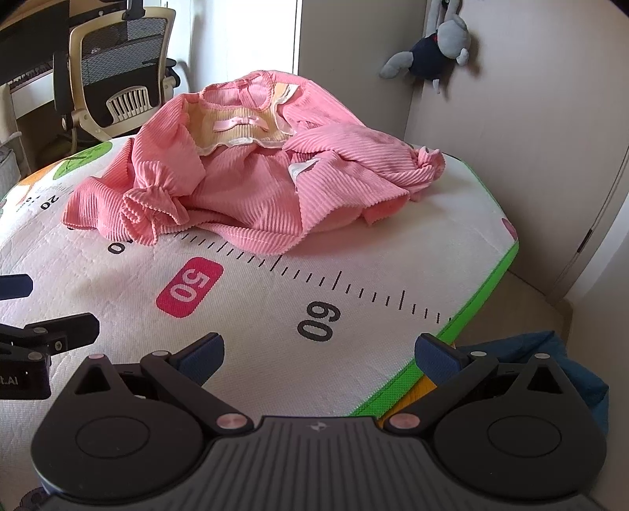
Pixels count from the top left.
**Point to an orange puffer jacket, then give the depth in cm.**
This photo doesn't show any orange puffer jacket.

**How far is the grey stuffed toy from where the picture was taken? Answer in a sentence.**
The z-distance from the camera to the grey stuffed toy is 67.3 cm.

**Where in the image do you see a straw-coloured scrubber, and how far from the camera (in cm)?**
I can't spot any straw-coloured scrubber.

